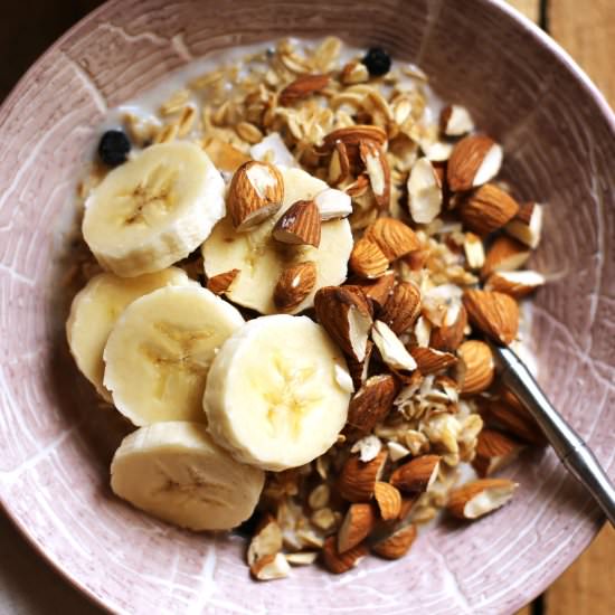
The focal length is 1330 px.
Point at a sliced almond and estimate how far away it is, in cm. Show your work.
Position in the image: (344, 318)
Edge pixels: (330, 286), (363, 358)
Size in the image = sqrt((363 - 330)**2 + (358 - 286)**2) = 79 px
Real size ~ 1.6 cm
Depth = focal length * real size / size in the image = 1330 * 1.6 / 79 = 26.9 cm
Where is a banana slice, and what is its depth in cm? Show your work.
Position in the image: (185, 478)
Edge pixels: (115, 453), (256, 502)
Size in the image = sqrt((256 - 115)**2 + (502 - 453)**2) = 149 px
Real size ~ 3.1 cm
Depth = focal length * real size / size in the image = 1330 * 3.1 / 149 = 27.7 cm
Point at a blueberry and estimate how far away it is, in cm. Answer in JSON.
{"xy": [114, 148], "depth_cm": 29.0}
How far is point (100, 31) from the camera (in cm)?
28.2
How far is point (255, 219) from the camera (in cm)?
27.4
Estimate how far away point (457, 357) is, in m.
0.288
